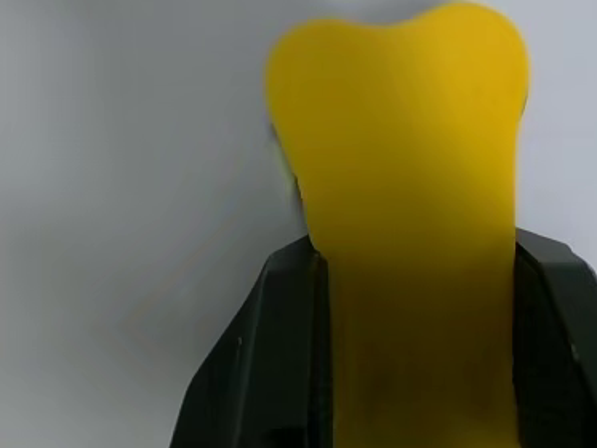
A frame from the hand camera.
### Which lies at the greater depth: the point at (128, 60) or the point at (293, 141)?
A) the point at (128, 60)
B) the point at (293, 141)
A

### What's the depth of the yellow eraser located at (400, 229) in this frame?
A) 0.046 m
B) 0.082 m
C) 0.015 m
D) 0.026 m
B

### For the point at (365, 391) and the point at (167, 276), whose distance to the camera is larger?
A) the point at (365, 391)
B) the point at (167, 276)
B

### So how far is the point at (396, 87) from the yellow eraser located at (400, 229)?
0.019 m.

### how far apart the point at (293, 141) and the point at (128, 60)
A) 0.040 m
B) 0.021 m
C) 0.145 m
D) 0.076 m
A

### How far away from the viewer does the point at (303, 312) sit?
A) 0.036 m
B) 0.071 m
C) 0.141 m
B

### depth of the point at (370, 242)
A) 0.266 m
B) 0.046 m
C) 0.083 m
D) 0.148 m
C

